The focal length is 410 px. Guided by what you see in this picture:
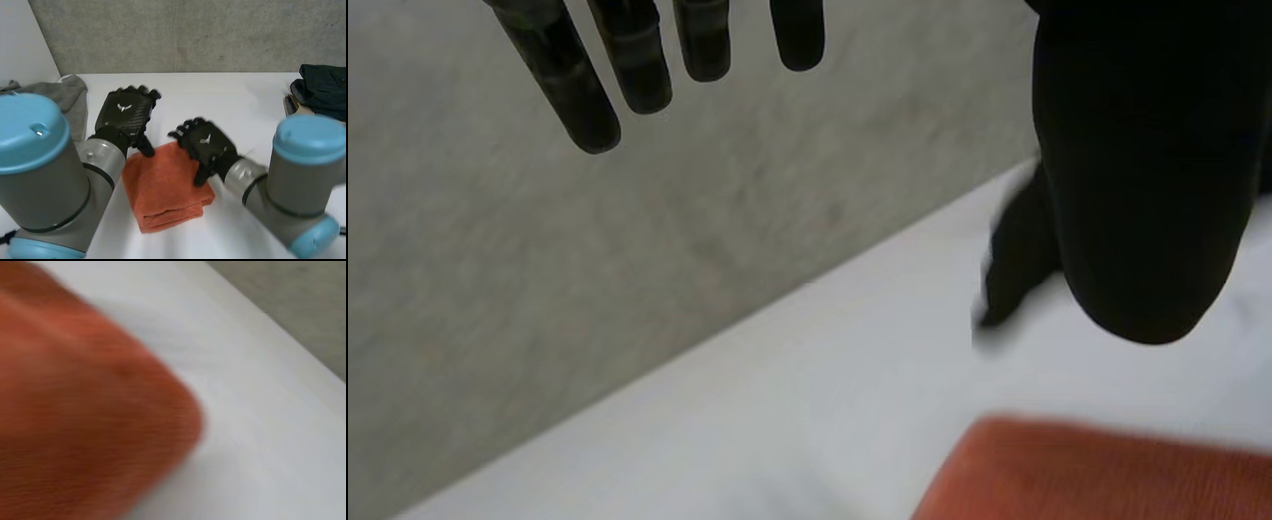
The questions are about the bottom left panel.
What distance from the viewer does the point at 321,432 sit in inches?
17.98

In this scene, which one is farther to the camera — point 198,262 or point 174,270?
point 198,262

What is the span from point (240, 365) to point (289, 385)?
7.9 centimetres

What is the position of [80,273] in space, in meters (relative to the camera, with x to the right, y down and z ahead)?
(-0.102, -0.130, 0.442)

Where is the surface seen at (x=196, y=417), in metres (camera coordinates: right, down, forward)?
(0.014, 0.017, 0.261)

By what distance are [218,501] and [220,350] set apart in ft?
0.792

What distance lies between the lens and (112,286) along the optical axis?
1.518ft

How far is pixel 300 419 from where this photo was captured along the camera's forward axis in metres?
0.452

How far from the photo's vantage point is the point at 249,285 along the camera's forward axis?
800mm

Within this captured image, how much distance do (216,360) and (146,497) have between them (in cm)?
23.9

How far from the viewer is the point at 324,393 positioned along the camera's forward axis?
1.887 ft

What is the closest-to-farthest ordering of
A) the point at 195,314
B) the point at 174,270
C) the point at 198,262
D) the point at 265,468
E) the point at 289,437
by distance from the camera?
the point at 265,468 < the point at 289,437 < the point at 195,314 < the point at 174,270 < the point at 198,262

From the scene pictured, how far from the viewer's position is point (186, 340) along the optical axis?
1.481 feet

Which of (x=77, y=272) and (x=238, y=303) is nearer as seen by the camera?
(x=77, y=272)

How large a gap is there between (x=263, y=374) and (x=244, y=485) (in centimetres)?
22.0

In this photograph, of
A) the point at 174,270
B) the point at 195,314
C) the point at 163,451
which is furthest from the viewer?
the point at 174,270

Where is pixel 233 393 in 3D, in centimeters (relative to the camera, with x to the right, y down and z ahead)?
(5.7, 0.3, 40.8)

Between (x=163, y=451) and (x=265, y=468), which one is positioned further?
(x=265, y=468)

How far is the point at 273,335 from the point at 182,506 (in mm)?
480

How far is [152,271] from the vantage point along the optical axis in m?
0.586

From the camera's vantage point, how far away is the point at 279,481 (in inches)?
13.13

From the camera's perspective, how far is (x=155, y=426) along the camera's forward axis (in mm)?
232

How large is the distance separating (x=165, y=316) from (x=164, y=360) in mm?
105
